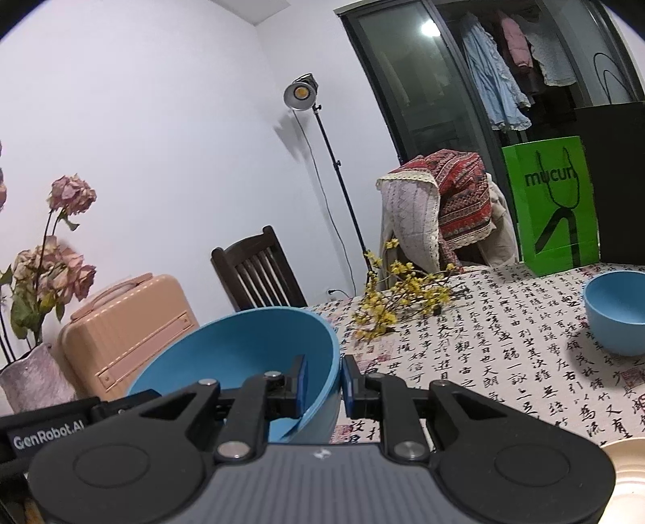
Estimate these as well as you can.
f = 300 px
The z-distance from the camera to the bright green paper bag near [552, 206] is 0.46 m.
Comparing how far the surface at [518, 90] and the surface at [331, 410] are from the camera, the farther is the surface at [518, 90].
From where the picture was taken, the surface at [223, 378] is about 0.21 m away.
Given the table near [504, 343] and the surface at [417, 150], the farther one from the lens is the surface at [417, 150].
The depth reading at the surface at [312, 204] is 1.90 m.
